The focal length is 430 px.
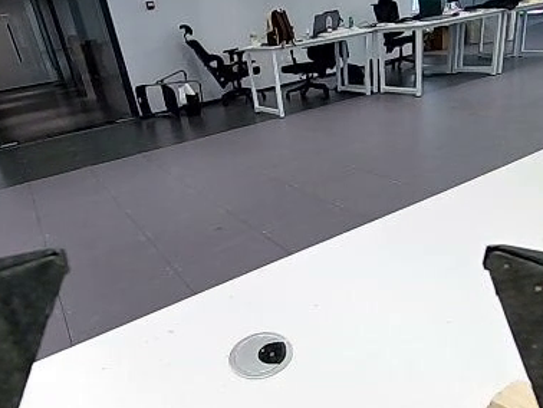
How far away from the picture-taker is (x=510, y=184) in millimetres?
729

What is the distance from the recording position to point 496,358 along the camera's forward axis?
360 mm

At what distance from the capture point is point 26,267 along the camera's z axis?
86 millimetres

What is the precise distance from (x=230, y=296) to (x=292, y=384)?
174 mm

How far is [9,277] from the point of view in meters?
0.08

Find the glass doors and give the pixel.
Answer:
(6, 17)

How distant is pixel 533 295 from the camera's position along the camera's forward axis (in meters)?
0.07

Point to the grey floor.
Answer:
(280, 175)

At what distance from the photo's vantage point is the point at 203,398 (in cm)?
37.1

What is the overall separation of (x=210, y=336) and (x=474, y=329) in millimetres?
269

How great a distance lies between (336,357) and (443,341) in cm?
10.3

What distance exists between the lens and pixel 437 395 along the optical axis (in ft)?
1.09

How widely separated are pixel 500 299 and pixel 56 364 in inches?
18.73

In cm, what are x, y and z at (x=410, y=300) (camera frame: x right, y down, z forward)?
(15.3, 10.6, 46.1)

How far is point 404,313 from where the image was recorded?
0.44 meters

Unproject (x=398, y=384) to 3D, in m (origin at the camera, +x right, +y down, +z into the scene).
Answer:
(0.108, 0.154, 0.351)
